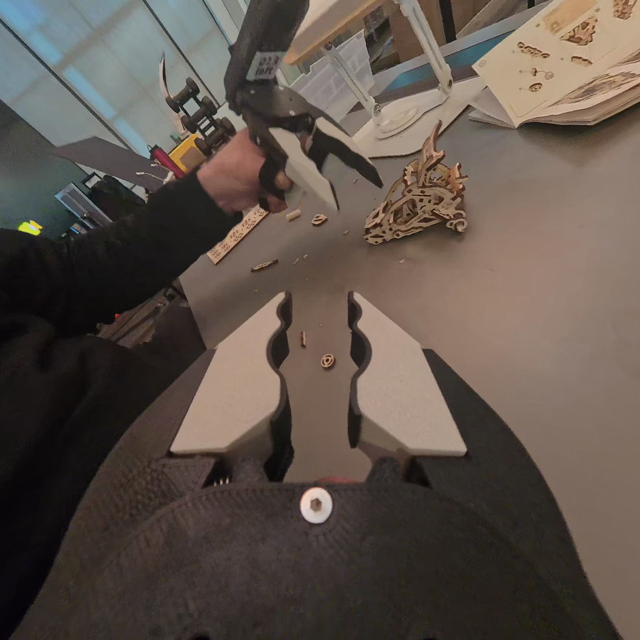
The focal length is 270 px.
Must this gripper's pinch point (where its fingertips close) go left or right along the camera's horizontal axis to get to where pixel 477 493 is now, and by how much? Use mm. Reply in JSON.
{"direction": "right", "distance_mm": 32}

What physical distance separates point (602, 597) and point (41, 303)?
1.664ft

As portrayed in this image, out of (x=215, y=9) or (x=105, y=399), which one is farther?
(x=215, y=9)

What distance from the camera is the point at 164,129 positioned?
4128 millimetres

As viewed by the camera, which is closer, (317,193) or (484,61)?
(317,193)

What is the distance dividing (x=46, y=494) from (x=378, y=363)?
0.25 metres

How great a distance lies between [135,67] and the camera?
12.271 feet

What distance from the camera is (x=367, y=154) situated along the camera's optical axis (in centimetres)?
45.0

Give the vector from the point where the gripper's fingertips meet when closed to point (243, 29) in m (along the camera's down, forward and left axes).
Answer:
(-0.246, 0.088, 0.069)

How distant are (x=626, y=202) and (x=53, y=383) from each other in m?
0.45

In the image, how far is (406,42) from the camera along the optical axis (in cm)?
272.3

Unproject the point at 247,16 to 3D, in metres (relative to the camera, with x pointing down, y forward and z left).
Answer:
(-0.261, 0.232, 0.063)

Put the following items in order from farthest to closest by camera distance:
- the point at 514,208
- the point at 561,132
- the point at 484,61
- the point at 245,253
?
the point at 245,253, the point at 484,61, the point at 561,132, the point at 514,208

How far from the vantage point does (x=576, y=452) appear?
0.13 m

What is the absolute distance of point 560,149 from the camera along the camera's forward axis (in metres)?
0.24

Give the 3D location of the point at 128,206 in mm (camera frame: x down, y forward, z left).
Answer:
(-956, 2263, 1614)

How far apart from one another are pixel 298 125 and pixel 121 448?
1.088 ft

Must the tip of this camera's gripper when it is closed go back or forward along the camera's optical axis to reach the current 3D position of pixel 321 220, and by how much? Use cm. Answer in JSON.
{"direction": "forward", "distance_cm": 24.3}

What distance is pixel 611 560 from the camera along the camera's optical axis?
4.12 inches

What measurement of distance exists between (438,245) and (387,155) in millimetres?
238

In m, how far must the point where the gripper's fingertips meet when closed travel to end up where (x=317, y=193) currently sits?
0.15

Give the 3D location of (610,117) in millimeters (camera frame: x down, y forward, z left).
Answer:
(-173, 230, -248)

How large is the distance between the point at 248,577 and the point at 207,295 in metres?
0.48

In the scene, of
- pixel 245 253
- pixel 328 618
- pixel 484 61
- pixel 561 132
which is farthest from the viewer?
pixel 245 253

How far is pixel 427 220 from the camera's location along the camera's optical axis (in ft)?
0.84

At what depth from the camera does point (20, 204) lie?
8.940 feet

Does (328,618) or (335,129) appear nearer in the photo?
(328,618)
